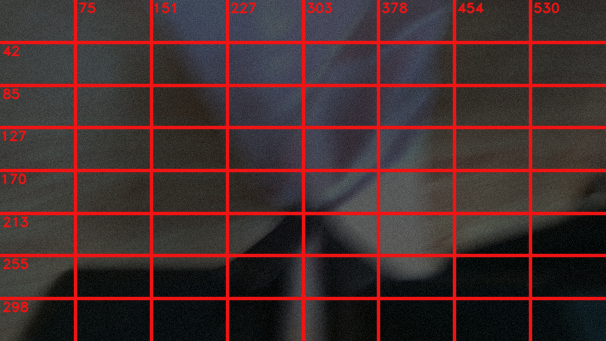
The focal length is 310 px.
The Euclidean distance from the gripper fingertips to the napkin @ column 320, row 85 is 0.06 m.
